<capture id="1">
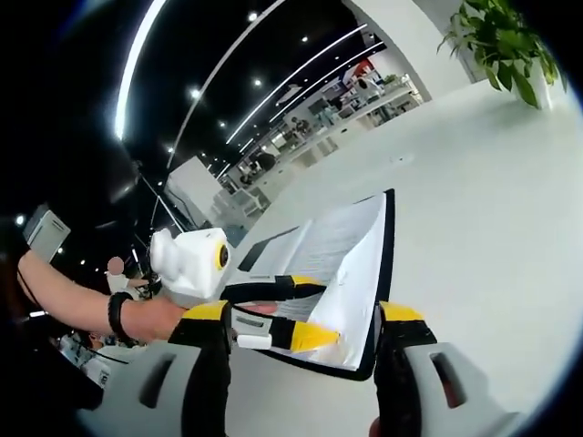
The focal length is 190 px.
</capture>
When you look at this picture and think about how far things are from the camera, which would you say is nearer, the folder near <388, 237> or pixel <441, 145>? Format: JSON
{"estimate": "folder near <388, 237>"}
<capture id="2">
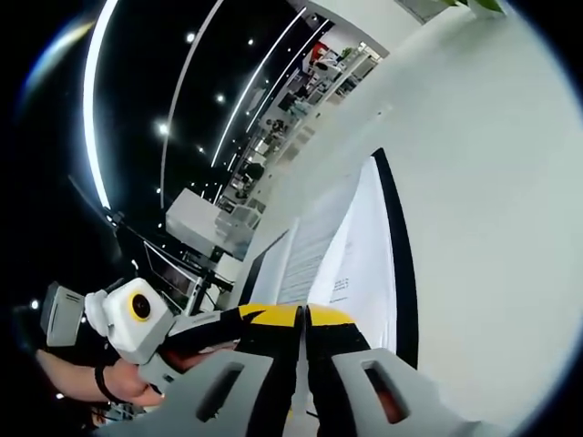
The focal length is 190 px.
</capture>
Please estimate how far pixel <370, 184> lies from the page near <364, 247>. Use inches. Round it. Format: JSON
{"estimate_in": 4}
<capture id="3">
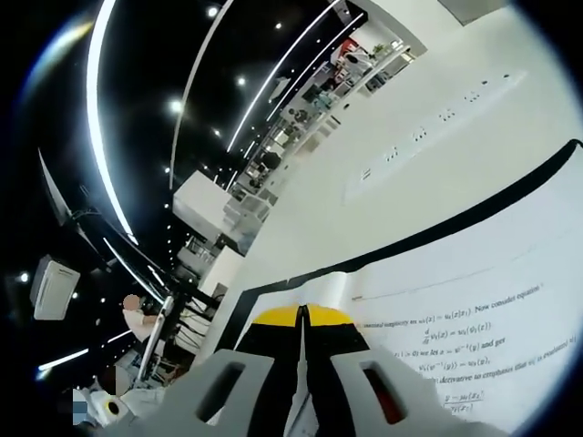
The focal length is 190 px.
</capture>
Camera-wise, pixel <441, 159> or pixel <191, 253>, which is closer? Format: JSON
{"estimate": "pixel <441, 159>"}
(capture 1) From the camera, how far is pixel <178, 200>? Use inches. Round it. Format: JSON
{"estimate_in": 163}
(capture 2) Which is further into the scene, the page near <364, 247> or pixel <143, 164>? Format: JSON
{"estimate": "pixel <143, 164>"}
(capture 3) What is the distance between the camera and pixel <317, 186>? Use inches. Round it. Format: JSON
{"estimate_in": 15}
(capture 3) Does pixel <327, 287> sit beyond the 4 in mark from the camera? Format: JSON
{"estimate": true}
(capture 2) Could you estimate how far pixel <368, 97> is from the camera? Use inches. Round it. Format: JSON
{"estimate_in": 18}
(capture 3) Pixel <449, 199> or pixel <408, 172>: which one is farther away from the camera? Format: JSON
{"estimate": "pixel <408, 172>"}
